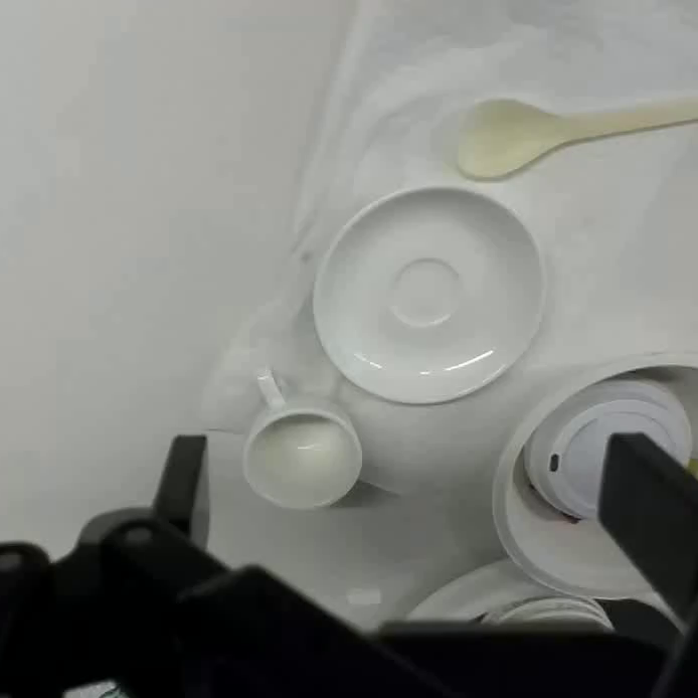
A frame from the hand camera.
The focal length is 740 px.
A grasp on the white handled cup at [303, 454] requires a jaw opening of about sixty-one millimetres.
The white bowl at [428, 283] is roughly one hundred nineteen millimetres across.
The Euclidean distance from the white bowl at [428, 283] to the white handled cup at [303, 454] measures one hundred twenty millimetres.
The white handled cup at [303, 454] sits four hundred twenty-five millimetres from the camera.
The depth of the white bowl at [428, 283] is three hundred ninety-one millimetres.
